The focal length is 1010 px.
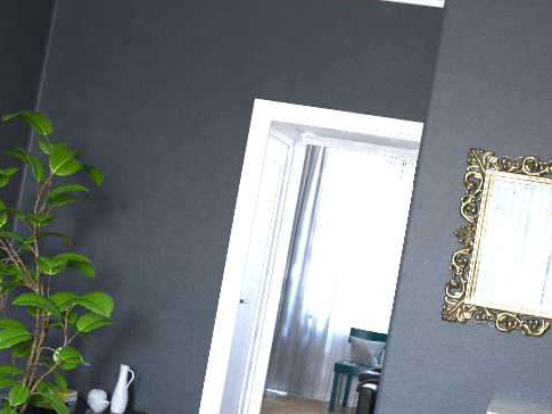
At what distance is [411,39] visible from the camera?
18.7 feet

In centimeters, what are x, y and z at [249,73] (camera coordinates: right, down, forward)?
(-15, -78, 593)

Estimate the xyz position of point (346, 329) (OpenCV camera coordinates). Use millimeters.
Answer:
(722, 1249, 10251)

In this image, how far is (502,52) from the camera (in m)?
4.44

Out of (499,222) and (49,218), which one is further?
(49,218)

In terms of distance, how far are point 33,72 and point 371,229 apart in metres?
4.85

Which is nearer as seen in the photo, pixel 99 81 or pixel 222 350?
pixel 222 350

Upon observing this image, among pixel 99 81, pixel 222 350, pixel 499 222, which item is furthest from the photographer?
pixel 99 81

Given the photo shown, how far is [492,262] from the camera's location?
4.36 metres

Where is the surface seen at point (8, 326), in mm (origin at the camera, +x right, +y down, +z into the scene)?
(-1246, 563, 4814)

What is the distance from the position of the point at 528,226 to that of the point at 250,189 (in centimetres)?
196

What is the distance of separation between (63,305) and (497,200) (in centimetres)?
213

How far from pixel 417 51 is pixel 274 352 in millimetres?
5335

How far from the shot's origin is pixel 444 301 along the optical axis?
441 centimetres

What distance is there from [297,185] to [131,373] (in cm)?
170

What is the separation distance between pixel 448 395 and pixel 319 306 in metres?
5.96

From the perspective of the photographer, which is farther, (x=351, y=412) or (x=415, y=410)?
(x=351, y=412)

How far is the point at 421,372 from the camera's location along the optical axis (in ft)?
14.5

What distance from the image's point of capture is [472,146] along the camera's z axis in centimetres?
444

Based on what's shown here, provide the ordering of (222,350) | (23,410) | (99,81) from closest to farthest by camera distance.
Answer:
1. (23,410)
2. (222,350)
3. (99,81)

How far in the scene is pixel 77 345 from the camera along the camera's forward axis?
19.8 ft

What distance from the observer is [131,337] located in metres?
5.97

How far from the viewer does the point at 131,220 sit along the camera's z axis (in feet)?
19.8
